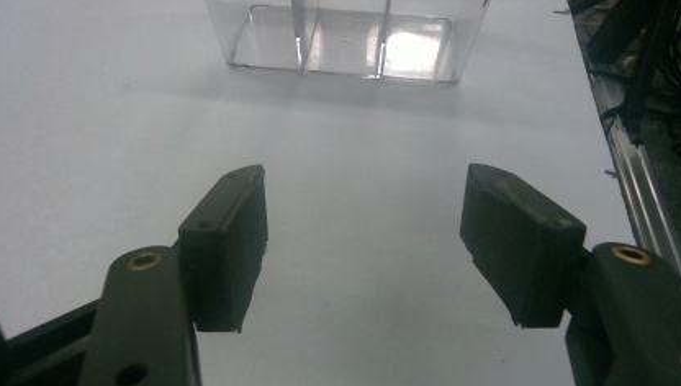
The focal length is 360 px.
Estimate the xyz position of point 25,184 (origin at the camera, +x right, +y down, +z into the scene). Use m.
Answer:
(-0.139, -0.004, 0.156)

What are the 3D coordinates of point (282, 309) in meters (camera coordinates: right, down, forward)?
(-0.021, 0.043, 0.129)

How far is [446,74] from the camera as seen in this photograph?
0.19 meters

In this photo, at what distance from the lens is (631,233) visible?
144 mm

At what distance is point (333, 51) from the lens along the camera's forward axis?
19.5 cm

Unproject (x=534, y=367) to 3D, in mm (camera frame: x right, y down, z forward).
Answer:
(66, 59, 120)

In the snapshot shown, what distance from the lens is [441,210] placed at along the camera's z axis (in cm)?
14.9

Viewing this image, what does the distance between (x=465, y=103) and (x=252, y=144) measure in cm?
10.8

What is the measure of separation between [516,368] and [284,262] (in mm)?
90

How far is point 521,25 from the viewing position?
0.21 meters

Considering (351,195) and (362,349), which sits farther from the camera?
(351,195)

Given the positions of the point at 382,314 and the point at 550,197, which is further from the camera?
the point at 550,197

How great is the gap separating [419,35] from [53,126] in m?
0.19

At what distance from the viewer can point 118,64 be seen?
0.20 metres

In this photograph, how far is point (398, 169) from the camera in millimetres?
160

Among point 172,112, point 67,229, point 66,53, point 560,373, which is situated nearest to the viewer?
point 560,373

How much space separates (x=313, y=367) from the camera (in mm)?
120

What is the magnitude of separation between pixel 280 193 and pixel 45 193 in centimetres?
10.3

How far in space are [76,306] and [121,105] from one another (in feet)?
0.33

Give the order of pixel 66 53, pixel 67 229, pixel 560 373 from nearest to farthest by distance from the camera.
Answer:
pixel 560 373, pixel 67 229, pixel 66 53

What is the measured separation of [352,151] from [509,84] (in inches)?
3.71

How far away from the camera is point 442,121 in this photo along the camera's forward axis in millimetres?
173
